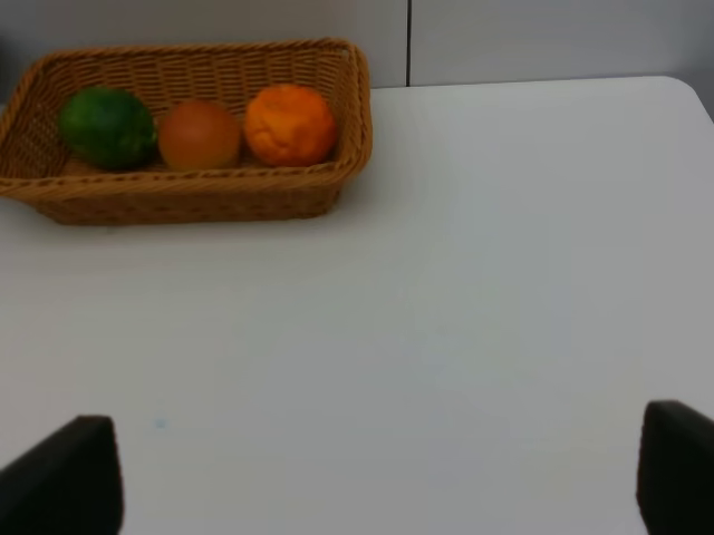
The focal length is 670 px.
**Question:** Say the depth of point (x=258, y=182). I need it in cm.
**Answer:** approx. 48.1 centimeters

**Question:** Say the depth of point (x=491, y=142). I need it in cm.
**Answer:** approx. 61.2 centimeters

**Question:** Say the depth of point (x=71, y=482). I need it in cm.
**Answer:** approx. 10.2 centimeters

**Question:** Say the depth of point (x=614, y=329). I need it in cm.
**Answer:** approx. 46.2 centimeters

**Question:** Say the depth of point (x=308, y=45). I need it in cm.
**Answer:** approx. 60.4 centimeters

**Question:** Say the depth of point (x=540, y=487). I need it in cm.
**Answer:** approx. 38.8 centimeters

